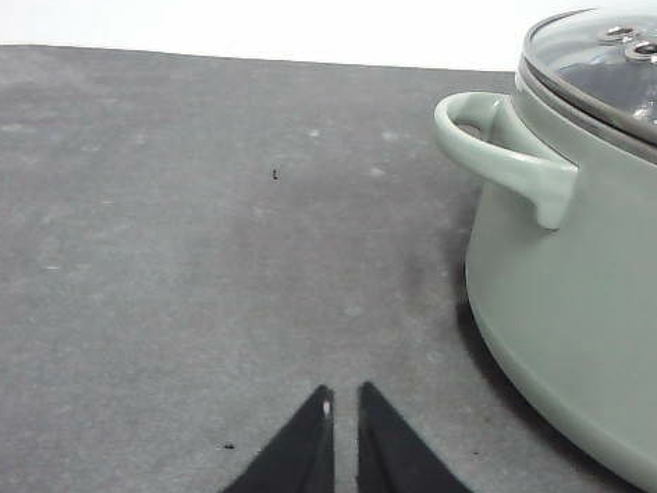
depth from camera for the spot at (248, 16)
(A) 68.5 centimeters
(B) 102.6 centimeters
Answer: (A) 68.5 centimeters
Distance of the steamer at (643, 291) from the lens?
(A) 20.1 centimeters
(B) 30.3 centimeters
Answer: (A) 20.1 centimeters
Compare the depth of the spot at (157, 7) and the spot at (497, 390). Which is farther?
(A) the spot at (497, 390)
(B) the spot at (157, 7)
Answer: (B) the spot at (157, 7)
Give me the depth of the spot at (384, 343).
(A) 45.6 centimeters
(B) 31.6 centimeters
Answer: (B) 31.6 centimeters
Less than 10 centimeters between the lens and the spot at (575, 467)?
(A) No
(B) Yes
Answer: (A) No
